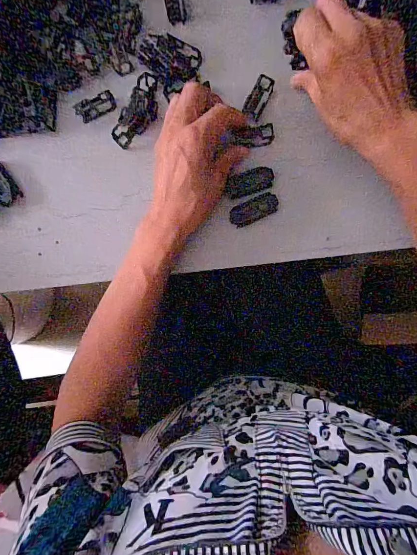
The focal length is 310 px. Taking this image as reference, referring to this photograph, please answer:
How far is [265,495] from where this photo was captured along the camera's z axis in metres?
0.217

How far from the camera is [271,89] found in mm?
313

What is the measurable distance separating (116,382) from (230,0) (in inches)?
15.37

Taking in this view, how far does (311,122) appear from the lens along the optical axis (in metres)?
0.310

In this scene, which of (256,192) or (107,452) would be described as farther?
(256,192)

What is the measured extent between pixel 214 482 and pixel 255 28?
40.9cm

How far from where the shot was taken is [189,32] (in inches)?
12.50

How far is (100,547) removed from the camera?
201mm

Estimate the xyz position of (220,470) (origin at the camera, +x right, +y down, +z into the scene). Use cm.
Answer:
(0.9, 14.1, 22.9)

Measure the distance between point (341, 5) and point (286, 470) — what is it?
0.356 metres

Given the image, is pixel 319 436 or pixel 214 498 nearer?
pixel 214 498

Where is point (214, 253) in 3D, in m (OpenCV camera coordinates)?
(0.006, -0.025, 0.325)

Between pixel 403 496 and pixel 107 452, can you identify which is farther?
pixel 107 452

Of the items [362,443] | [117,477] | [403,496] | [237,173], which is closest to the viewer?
[403,496]

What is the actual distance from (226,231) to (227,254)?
0.024 m

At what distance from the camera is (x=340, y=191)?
31.5 centimetres

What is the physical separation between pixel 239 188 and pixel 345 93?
0.117 m

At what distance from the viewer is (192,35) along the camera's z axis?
1.043ft

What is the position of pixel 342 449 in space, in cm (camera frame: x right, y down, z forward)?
(10.0, 12.8, 23.1)

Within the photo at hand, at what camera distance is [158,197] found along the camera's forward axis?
29.0 cm

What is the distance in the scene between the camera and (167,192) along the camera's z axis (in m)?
0.283

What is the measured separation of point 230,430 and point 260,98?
1.030 ft

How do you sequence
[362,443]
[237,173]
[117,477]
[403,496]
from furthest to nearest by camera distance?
1. [237,173]
2. [117,477]
3. [362,443]
4. [403,496]
